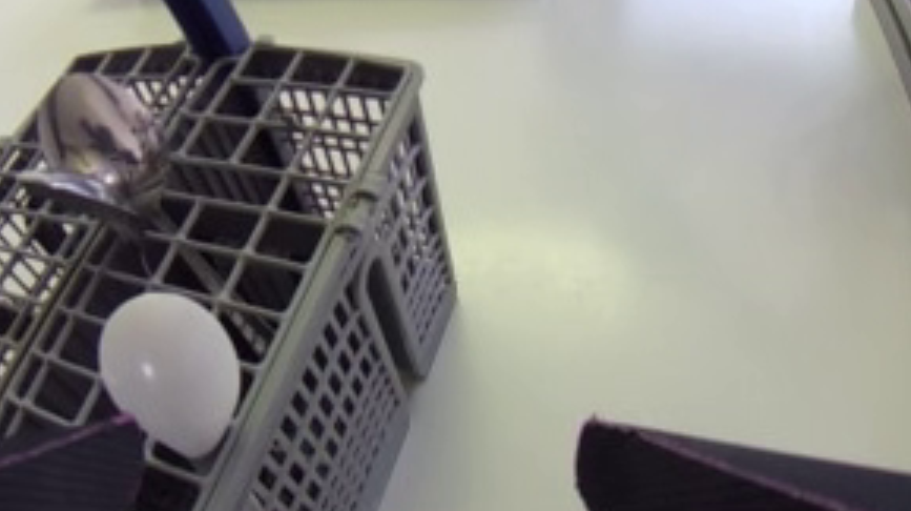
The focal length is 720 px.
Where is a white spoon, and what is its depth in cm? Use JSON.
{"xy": [171, 364], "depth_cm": 13.3}
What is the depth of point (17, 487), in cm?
6.8
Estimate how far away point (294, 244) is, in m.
0.188
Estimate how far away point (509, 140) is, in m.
0.348
